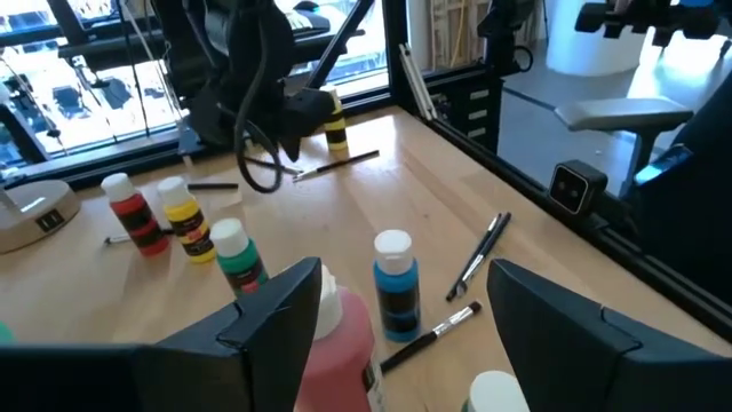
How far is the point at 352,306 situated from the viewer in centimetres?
16.9

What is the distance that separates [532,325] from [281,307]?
0.055 meters

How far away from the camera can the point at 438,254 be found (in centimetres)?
39.1

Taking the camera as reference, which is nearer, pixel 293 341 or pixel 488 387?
pixel 293 341

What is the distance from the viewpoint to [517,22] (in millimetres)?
737

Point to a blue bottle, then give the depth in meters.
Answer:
(396, 285), 0.273 meters

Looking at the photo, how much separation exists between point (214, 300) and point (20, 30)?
317.6 cm

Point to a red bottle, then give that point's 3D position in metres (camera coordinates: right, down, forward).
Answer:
[342,337], at (-0.011, 0.054, 0.158)

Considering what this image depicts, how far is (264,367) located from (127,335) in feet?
1.214

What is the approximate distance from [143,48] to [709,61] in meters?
3.716

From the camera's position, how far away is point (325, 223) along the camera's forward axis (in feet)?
1.503

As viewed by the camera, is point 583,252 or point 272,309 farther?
point 583,252

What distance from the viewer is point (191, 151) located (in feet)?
2.076

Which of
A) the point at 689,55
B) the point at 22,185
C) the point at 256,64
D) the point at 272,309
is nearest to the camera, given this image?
the point at 272,309

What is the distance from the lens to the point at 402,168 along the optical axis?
1.778 feet

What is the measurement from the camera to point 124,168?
629 mm

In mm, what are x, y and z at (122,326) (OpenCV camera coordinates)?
(-244, 116, 362)

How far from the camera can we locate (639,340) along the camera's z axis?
0.200 feet

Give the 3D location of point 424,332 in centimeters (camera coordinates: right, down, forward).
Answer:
(4.8, 10.5, 31.7)
